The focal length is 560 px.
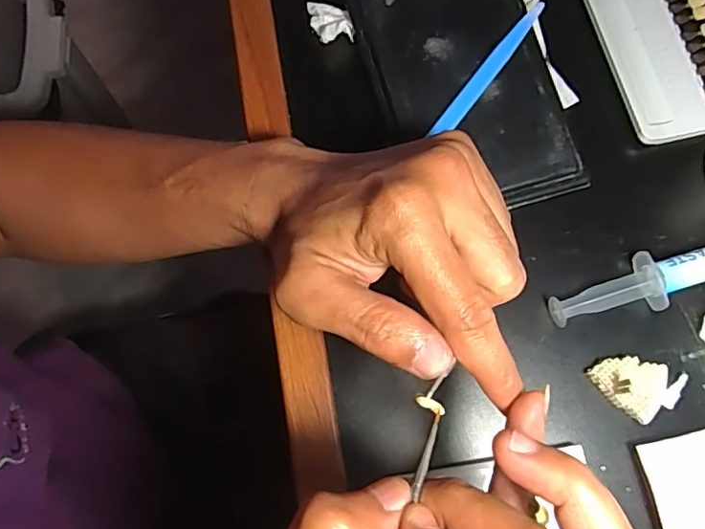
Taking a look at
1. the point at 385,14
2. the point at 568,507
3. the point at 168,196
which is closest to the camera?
the point at 568,507

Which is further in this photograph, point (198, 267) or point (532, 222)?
point (198, 267)

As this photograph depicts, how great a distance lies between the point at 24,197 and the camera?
0.316 metres

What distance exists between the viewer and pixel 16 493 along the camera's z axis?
0.302 metres

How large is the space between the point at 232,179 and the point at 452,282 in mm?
121

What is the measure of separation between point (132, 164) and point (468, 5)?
20.0cm

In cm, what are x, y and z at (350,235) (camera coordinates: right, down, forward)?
(0.0, -1.0, 20.7)

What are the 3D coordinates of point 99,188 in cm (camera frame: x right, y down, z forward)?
(-12.9, -3.9, 29.6)

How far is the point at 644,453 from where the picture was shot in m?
0.258

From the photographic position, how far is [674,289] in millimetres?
278

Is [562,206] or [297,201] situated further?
[562,206]

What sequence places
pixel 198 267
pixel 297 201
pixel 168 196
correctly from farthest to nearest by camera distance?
pixel 198 267, pixel 168 196, pixel 297 201

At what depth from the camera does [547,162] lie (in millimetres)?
292

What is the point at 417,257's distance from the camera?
192 mm

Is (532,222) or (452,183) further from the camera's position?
(532,222)

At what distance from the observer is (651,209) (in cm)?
30.4

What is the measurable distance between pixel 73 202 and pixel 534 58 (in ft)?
0.852

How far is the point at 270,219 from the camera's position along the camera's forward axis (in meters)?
0.250

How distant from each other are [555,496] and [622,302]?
0.517 ft

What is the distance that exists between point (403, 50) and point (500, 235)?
0.489ft

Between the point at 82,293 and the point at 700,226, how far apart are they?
1121 mm

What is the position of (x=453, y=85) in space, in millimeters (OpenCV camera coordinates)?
(55, -96, 303)

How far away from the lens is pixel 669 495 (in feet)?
0.843
